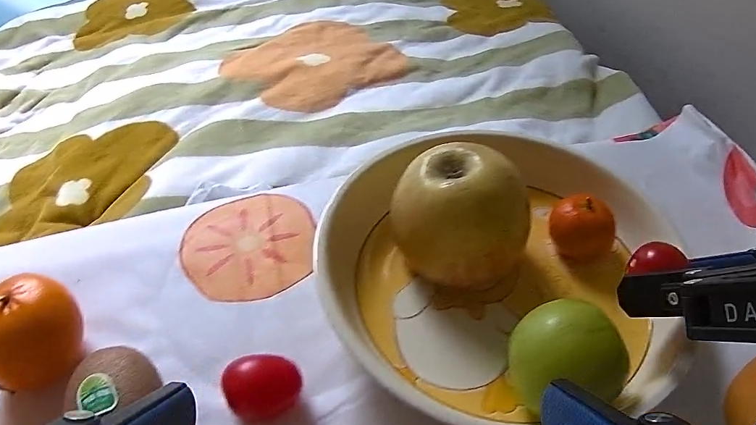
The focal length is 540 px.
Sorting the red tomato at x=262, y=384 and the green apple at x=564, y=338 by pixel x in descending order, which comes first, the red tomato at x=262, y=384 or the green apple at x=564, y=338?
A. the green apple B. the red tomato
A
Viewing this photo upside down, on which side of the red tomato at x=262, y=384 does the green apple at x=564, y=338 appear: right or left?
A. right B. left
B
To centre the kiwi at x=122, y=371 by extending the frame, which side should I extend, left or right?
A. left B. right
A
